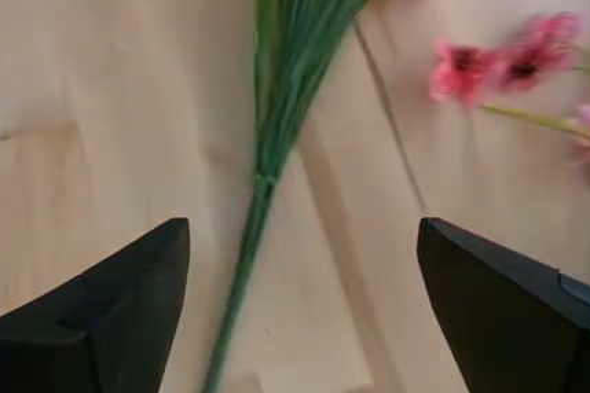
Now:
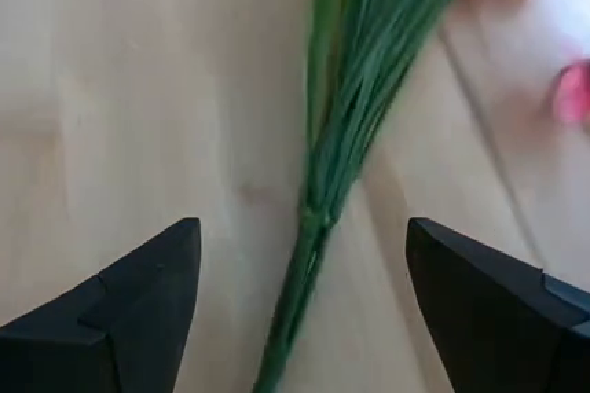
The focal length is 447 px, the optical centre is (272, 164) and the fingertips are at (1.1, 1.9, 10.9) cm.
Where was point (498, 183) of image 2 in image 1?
[395, 146]
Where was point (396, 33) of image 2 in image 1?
[316, 44]
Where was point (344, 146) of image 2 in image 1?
[281, 128]
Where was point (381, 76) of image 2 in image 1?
[306, 75]
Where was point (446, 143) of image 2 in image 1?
[359, 116]
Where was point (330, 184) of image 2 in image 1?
[273, 155]
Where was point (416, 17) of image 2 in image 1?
[330, 31]
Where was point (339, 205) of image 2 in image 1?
[279, 168]
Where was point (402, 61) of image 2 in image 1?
[321, 63]
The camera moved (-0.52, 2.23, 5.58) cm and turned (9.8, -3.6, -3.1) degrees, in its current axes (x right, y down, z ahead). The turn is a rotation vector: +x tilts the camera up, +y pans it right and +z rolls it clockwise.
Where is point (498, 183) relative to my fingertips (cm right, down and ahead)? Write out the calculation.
Same point in image 1: (395, 146)
Lens distortion: small
Without the rotation = (395, 146) rotated by (-9.8, 3.6, 3.1) degrees = (426, 231)
Disparity in x = 426 - 498 = -72 px
Pixels from centre = 426 - 272 = 154 px
Depth = (focal length * move right - pixels from centre * move ahead) / disparity = (447 * (-0.52) - 154 * 5.58) / (-72) = (-232.44 - 859.32) / (-72) = -1091.76 / (-72) = 15.2 cm
Right of the camera = (x - centre x) * depth / focal length = (498 - 272) * 15.2 / 447 = 7.7 cm
Down from the camera = (y - centre y) * depth / focal length = (183 - 164) * 15.2 / 447 = 0.6 cm
Offset = (right, down, depth) - fingertips = (7.7, 0.6, 15.2) - (1.1, 1.9, 10.9) = (6.6, -1.3, 4.3) cm
If I closed now, would that point be between the fingertips? no
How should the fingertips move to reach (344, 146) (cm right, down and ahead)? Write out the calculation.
Same point in image 1: (281, 128)
Lens distortion: small
Without the rotation = (281, 128) rotated by (-9.8, 3.6, 3.1) degrees = (309, 206)
Disparity in y = 206 - 146 = 60 px
Pixels from centre = 206 - 164 = 42 px
Depth = (focal length * move down - pixels from centre * move ahead) / disparity = (447 * 2.23 - 42 * 5.58) / 60 = (996.81 - 234.36) / 60 = 762.45 / 60 = 12.7 cm
Right of the camera = (x - centre x) * depth / focal length = (344 - 272) * 12.7 / 447 = 2.0 cm
Down from the camera = (y - centre y) * depth / focal length = (146 - 164) * 12.7 / 447 = -0.5 cm
Offset = (right, down, depth) - fingertips = (2.0, -0.5, 12.7) - (1.1, 1.9, 10.9) = (0.9, -2.4, 1.8) cm
If I closed now, would that point be between the fingertips? no
